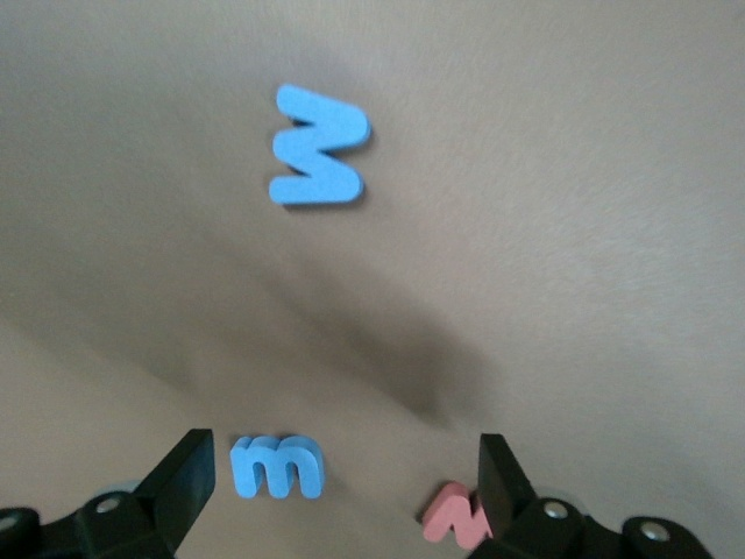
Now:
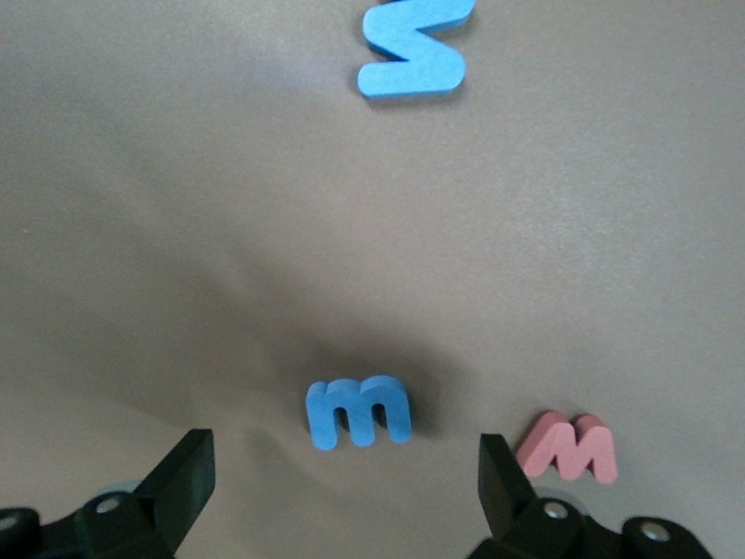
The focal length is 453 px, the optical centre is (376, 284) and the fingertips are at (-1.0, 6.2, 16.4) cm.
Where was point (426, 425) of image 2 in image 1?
[338, 484]
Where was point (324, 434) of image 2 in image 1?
[245, 484]
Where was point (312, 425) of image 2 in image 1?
[235, 475]
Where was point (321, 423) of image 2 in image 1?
[243, 474]
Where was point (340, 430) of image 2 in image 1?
[259, 482]
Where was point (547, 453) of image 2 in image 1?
[444, 522]
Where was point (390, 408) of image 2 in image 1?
[302, 467]
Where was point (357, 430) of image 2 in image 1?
[274, 483]
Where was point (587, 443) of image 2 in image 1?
[481, 516]
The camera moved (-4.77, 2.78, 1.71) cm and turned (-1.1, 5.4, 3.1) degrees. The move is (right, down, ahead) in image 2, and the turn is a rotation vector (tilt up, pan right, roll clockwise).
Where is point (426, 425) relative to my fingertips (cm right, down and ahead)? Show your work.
In image 1: (338, 484)
Lens distortion: small
Without the rotation = (338, 484) rotated by (1.1, -5.4, -3.1) degrees = (306, 479)
Shift in x = 306 − 426 = -120 px
Pixels from centre = 306 − 376 = -70 px
Depth = (focal length × move right − pixels from centre × move ahead) ÷ shift = (453 × (-4.77) − (-70) × 1.71) ÷ (-120) = (-2160.81 − (-119.7)) ÷ (-120) = -2041.11 ÷ (-120) = 17.0 cm
Right of the camera = (x − centre x) × depth ÷ focal length = (426 − 376) × 17.0 ÷ 453 = 1.9 cm
Down from the camera = (y − centre y) × depth ÷ focal length = (425 − 284) × 17.0 ÷ 453 = 5.3 cm
From the fingertips = (right, down, depth) − fingertips = (1.9, 5.3, 17.0) − (-1.0, 6.2, 16.4) = (2.9, -0.9, 0.6) cm
Between the fingers? maybe
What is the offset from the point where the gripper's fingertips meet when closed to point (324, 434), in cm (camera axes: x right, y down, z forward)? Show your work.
In image 1: (245, 484)
Lens distortion: small
Without the rotation = (245, 484) rotated by (1.1, -5.4, -3.1) degrees = (210, 488)
Shift in x = 210 − 324 = -114 px
Pixels from centre = 210 − 376 = -166 px
Depth = (focal length × move right − pixels from centre × move ahead) ÷ shift = (453 × (-4.77) − (-166) × 1.71) ÷ (-114) = (-2160.81 − (-283.86)) ÷ (-114) = -1876.95 ÷ (-114) = 16.5 cm
Right of the camera = (x − centre x) × depth ÷ focal length = (324 − 376) × 16.5 ÷ 453 = -1.9 cm
Down from the camera = (y − centre y) × depth ÷ focal length = (434 − 284) × 16.5 ÷ 453 = 5.5 cm
From the fingertips = (right, down, depth) − fingertips = (-1.9, 5.5, 16.5) − (-1.0, 6.2, 16.4) = (-0.9, -0.7, 0.1) cm
Between the fingers? yes
